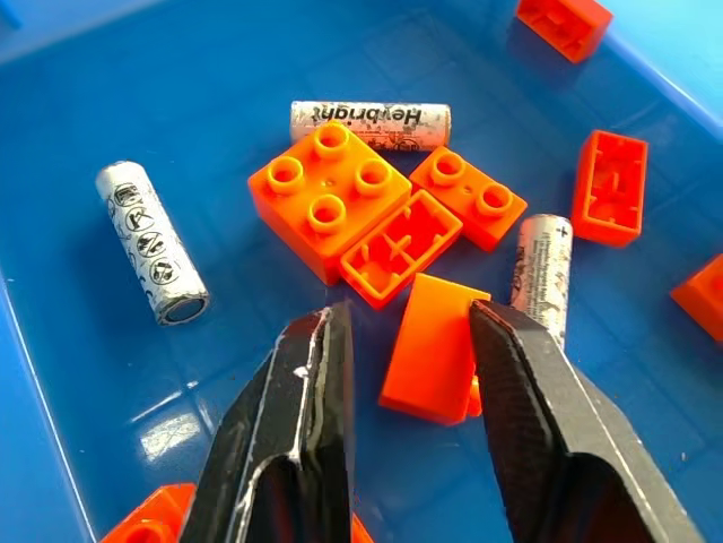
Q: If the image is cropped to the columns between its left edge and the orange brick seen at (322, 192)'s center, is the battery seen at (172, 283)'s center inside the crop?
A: yes
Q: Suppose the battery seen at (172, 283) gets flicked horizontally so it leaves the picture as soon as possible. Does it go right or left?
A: left
